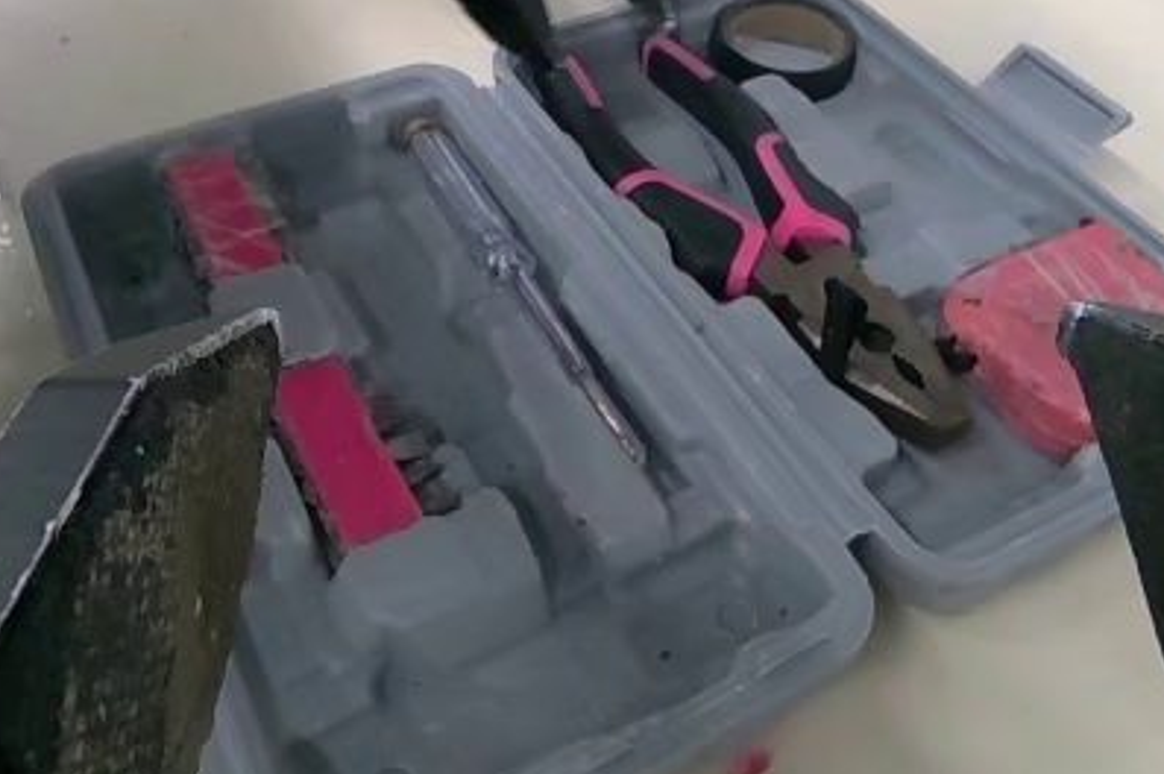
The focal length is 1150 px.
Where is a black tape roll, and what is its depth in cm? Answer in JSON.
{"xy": [760, 19], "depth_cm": 35.1}
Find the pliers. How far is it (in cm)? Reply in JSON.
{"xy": [793, 259], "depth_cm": 27.8}
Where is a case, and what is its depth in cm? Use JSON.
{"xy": [441, 702], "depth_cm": 21.2}
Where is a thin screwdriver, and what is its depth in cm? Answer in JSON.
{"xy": [455, 186], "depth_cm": 29.4}
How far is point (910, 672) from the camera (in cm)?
22.2
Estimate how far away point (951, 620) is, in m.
0.230
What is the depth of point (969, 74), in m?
0.379
